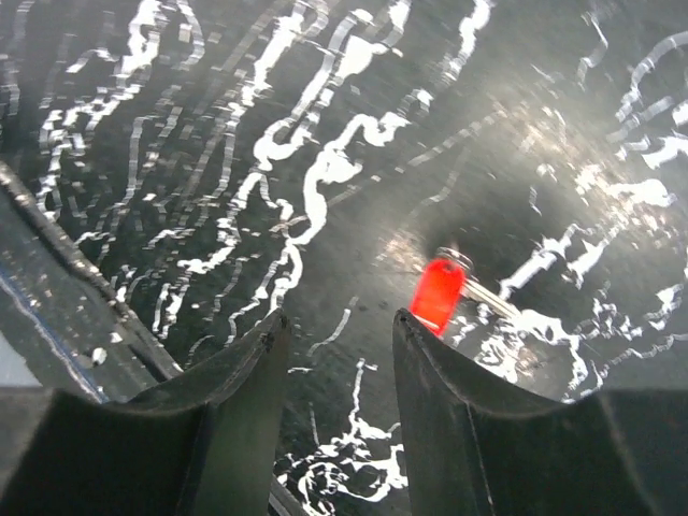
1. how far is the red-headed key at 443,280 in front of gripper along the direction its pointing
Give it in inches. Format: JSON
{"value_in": 2.3}
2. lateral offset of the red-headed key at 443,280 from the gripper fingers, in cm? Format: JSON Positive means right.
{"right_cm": 5.5}
